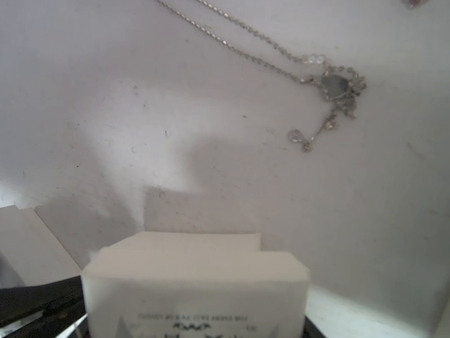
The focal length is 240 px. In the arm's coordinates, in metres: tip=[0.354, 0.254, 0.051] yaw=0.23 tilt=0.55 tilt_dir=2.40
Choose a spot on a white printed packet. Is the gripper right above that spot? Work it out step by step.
White printed packet: at (194, 287)
Spot straight below the gripper: (197, 317)
Gap right in the image ≈ 0.007 m
Gap up in the image ≈ 0.021 m
Image right, in the arm's axes = (cos(yaw), sin(yaw)) = (cos(0.23), sin(0.23)) = (0.974, 0.228)
Image up, in the arm's axes = (-sin(yaw), cos(yaw)) = (-0.228, 0.974)
Move = gap right * image right + gap up * image up = 0.007 * (0.974, 0.228) + 0.021 * (-0.228, 0.974) = (0.002, 0.022) m
New position = tip + move = (0.354, 0.254) + (0.002, 0.022) = (0.356, 0.276) m
Distance to move = sqrt(0.002^2 + 0.022^2) = 0.022 m
Lined up (within 0.02 m)? 0.022 >= 0.02, so no
